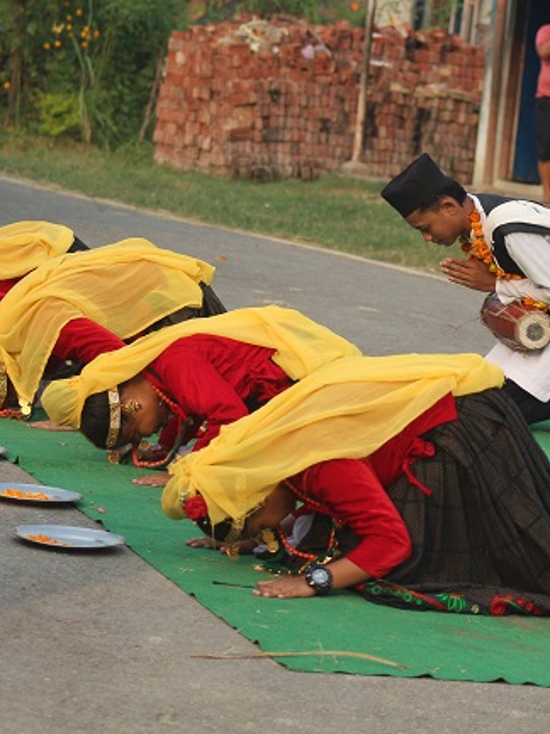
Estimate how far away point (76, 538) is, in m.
7.962
